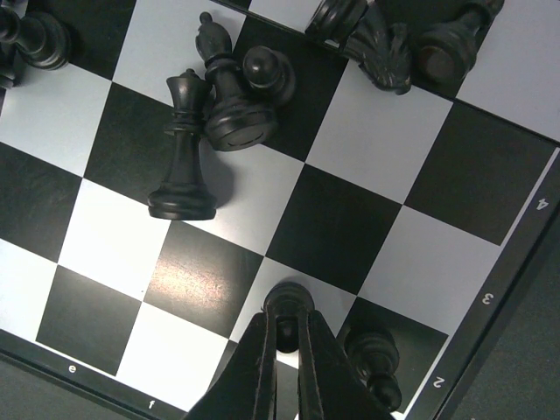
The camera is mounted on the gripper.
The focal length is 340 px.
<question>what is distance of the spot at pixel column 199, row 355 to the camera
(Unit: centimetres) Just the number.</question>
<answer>11.5</answer>
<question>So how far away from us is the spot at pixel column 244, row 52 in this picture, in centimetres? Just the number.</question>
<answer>9.7</answer>
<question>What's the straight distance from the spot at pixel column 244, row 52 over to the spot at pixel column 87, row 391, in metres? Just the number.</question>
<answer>0.128</answer>
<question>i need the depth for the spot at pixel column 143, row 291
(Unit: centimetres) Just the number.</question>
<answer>11.3</answer>
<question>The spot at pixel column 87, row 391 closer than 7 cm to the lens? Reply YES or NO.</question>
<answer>NO.</answer>
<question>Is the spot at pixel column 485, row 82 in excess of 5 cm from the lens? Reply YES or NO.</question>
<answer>YES.</answer>
